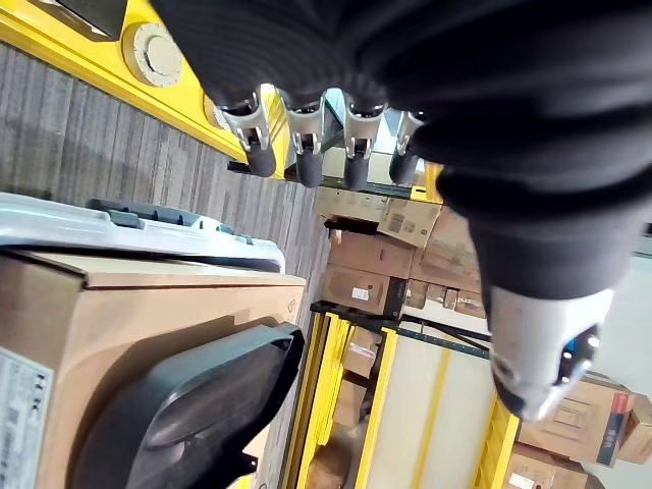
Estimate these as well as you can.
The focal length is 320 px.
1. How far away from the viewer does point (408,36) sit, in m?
0.065 m.
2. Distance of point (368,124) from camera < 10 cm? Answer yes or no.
No.
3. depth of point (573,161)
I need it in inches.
3.1 in.
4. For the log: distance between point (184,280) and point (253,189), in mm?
908 mm.
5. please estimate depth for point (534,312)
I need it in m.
0.097 m.
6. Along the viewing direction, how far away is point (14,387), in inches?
6.4 in.
